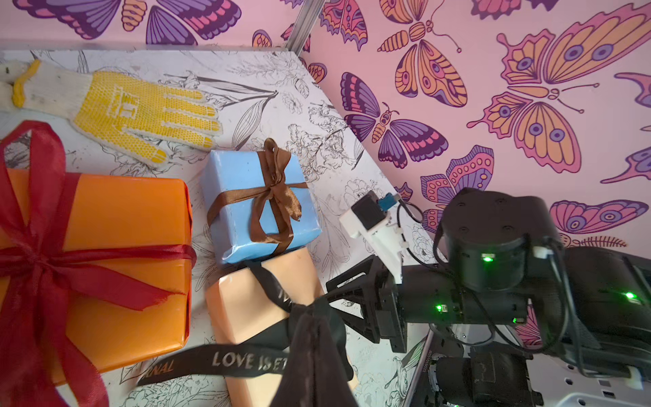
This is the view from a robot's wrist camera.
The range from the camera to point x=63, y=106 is 11.3 inches.
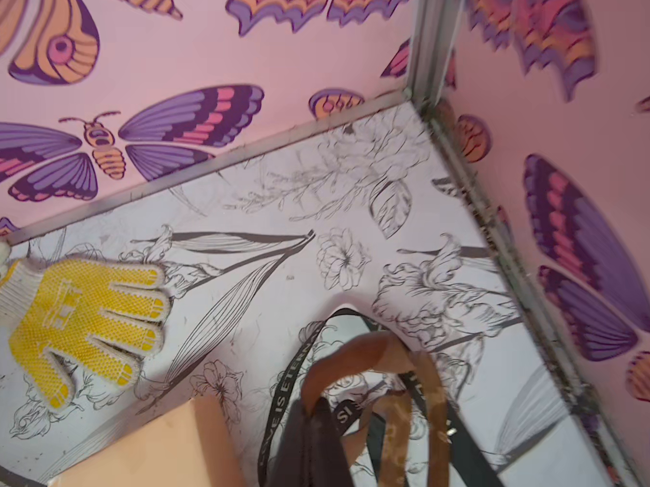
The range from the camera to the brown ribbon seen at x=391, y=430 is 11.2 inches.
